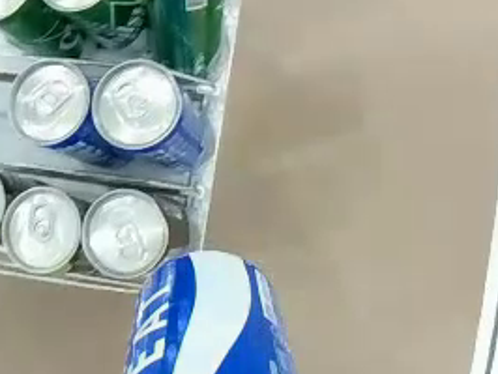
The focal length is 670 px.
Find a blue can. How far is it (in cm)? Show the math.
Location: (145, 116)
Edge pixels: (140, 155), (162, 68)
Apparent size = √((162 − 140)² + (155 − 68)²) = 90 px
True size ≈ 5.2 cm
Distance from the camera = focal length × true size / apparent size = 670 × 5.2 / 90 = 38.7 cm
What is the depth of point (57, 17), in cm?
42.4
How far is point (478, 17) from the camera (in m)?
0.49
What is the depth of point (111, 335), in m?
0.52
